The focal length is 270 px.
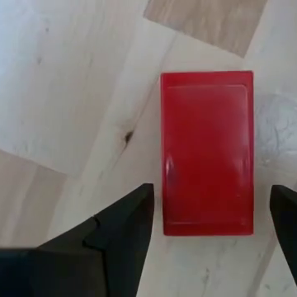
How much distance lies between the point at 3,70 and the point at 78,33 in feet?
0.116

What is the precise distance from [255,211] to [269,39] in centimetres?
7.4

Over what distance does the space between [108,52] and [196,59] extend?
0.037 metres

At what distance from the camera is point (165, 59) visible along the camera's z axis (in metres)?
0.114

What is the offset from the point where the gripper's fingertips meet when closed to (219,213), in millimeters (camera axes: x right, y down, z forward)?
(0, 5, -9)

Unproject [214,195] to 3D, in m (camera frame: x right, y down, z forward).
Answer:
(0.024, 0.018, 0.097)

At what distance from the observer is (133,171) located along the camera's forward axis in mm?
118

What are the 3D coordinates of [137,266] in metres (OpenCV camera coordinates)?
(-0.003, 0.037, 0.085)

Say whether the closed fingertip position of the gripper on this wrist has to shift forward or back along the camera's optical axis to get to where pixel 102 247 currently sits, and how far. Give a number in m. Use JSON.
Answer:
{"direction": "back", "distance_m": 0.045}

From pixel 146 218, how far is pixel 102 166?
3.7 cm

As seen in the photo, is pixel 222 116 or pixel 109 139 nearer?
pixel 222 116

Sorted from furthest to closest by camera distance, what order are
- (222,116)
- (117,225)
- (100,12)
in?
(100,12), (222,116), (117,225)

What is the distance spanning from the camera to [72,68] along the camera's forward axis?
0.391 feet

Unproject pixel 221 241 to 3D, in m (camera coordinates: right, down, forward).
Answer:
(0.032, 0.041, 0.114)

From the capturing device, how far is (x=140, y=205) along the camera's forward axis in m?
0.086

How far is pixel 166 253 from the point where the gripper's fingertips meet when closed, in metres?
0.035

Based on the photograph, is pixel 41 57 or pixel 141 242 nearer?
pixel 141 242

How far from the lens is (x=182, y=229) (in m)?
0.100

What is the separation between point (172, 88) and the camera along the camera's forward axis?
9.8 centimetres

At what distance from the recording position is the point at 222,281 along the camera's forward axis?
0.376 ft

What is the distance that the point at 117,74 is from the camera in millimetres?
117

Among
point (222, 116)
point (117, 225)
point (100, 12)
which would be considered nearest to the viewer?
point (117, 225)

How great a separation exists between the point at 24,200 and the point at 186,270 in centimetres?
7.7

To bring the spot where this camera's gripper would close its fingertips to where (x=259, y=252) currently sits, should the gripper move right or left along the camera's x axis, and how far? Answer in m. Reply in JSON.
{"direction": "right", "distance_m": 0.022}

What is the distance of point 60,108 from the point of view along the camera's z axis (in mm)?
121

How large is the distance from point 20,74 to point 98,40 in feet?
0.119
